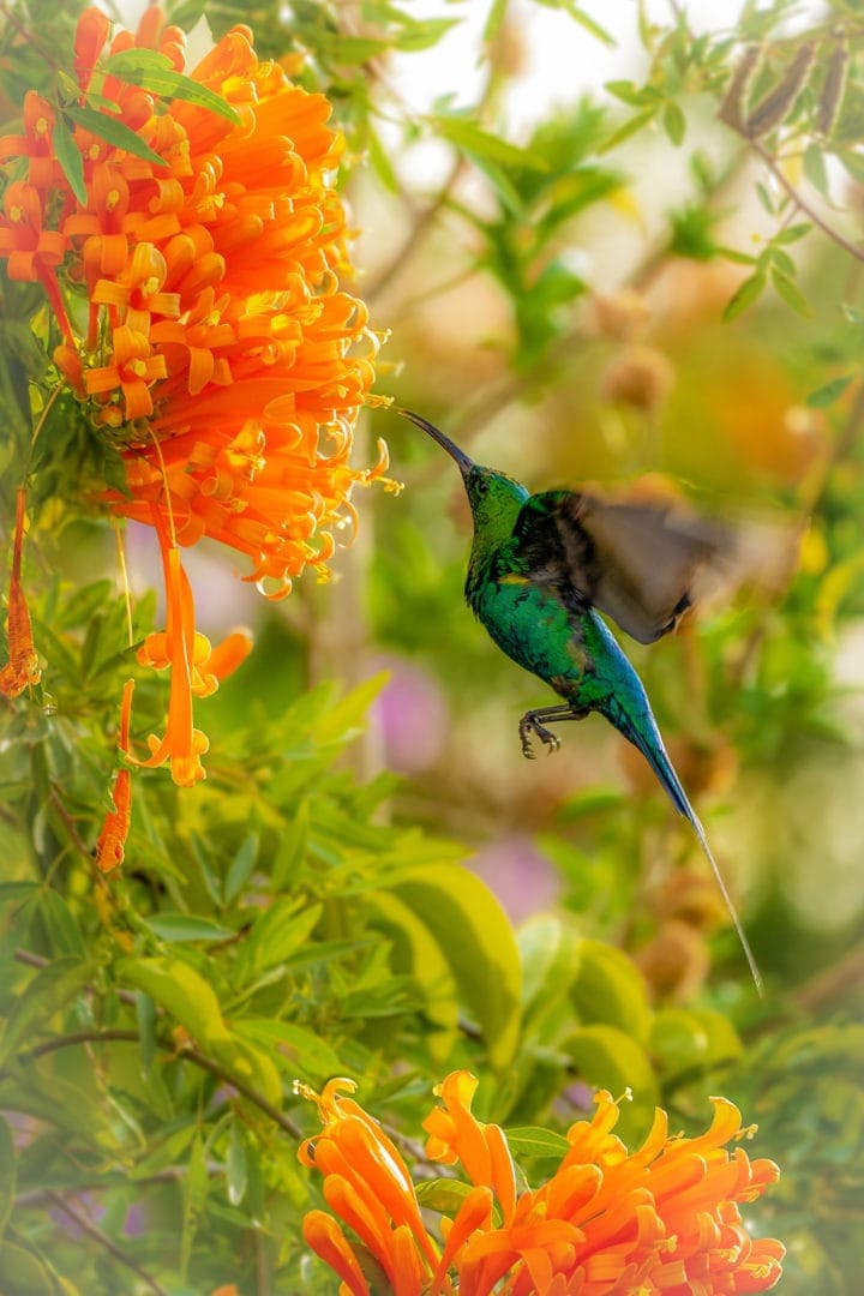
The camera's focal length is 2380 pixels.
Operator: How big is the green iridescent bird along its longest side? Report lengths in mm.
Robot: around 230 mm
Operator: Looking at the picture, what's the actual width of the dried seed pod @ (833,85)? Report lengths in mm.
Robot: around 8 mm
